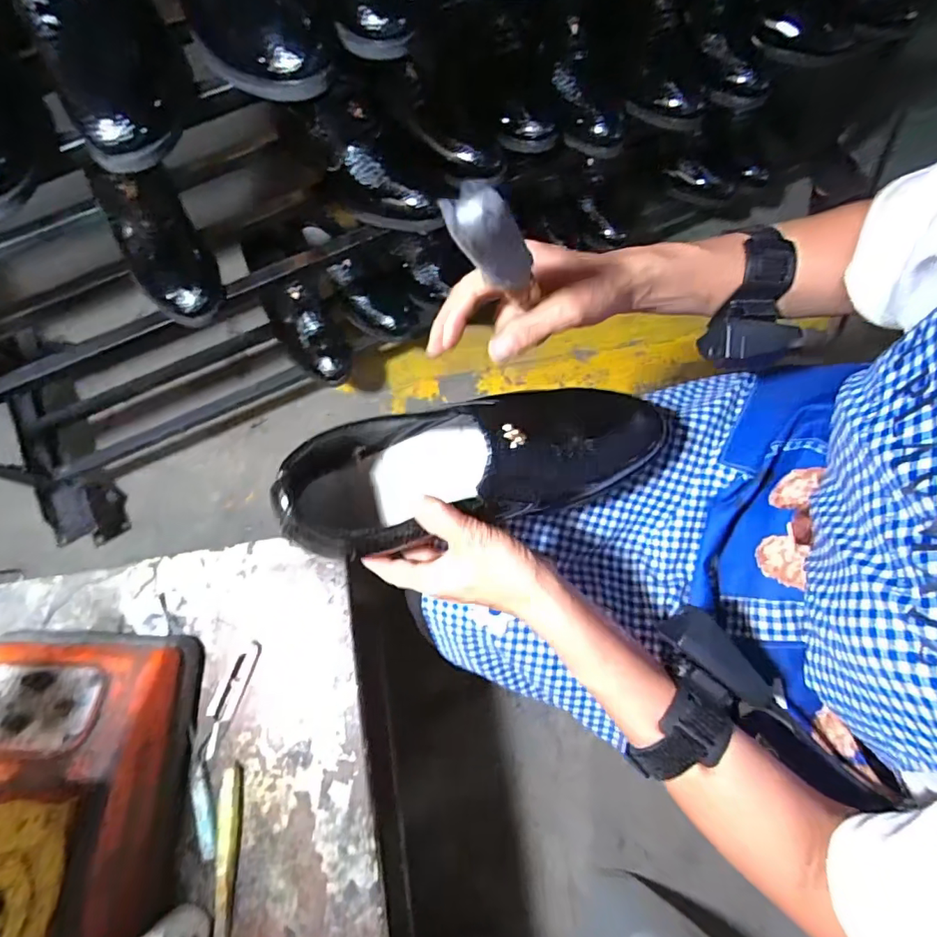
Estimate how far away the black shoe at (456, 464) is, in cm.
34.3
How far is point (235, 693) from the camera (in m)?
0.468
